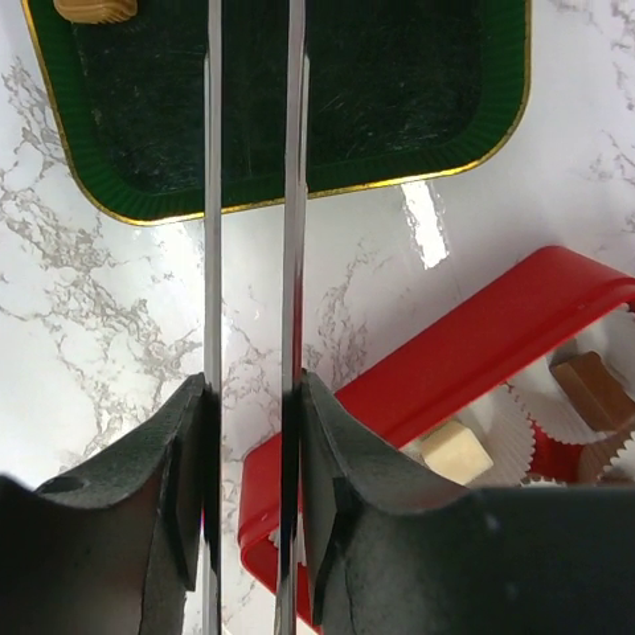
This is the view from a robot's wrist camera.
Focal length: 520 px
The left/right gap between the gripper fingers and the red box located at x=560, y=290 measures 12.2 cm to the right.
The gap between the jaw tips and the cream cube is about 15.4 cm.
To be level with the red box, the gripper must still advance 5.9 cm.
